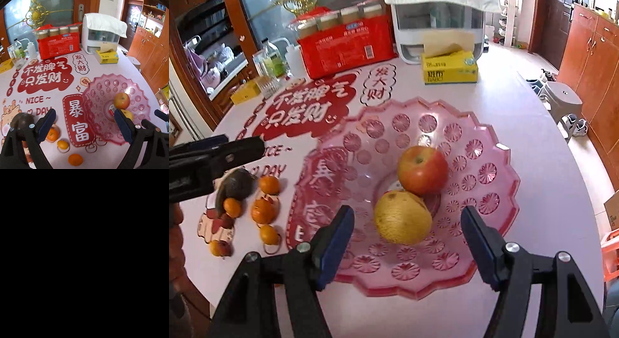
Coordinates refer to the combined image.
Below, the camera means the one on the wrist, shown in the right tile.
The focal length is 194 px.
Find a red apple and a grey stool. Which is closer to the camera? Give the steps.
Red apple: pixel (422, 171), depth ~ 23.1 cm
Grey stool: pixel (562, 100), depth ~ 87.4 cm
Comparison: 23.1 < 87.4
Closer: red apple
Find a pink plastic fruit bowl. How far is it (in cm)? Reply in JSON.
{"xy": [476, 148], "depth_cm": 26.0}
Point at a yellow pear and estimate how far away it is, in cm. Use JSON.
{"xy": [402, 218], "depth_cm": 19.1}
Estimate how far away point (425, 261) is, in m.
0.184
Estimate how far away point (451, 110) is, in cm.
28.7
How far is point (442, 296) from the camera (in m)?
0.188
